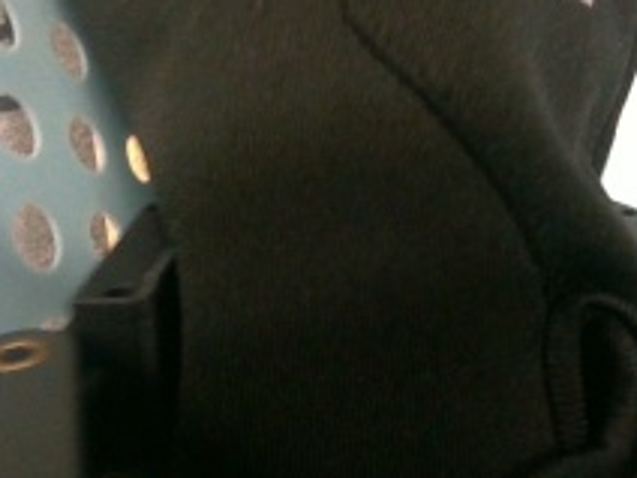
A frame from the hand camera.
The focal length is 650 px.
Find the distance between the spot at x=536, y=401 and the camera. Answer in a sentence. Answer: That's 0.071 meters.
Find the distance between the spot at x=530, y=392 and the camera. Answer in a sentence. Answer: That's 0.071 meters.
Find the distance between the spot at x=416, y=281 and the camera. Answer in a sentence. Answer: That's 0.071 meters.
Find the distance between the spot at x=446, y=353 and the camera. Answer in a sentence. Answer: That's 0.071 meters.
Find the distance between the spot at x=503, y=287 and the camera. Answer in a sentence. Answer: That's 0.070 meters.
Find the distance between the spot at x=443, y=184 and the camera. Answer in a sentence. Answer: That's 0.071 meters.
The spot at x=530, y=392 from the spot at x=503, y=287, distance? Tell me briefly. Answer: Close to 0.012 meters.
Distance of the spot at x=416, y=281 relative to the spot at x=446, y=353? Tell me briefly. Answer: 0.009 meters
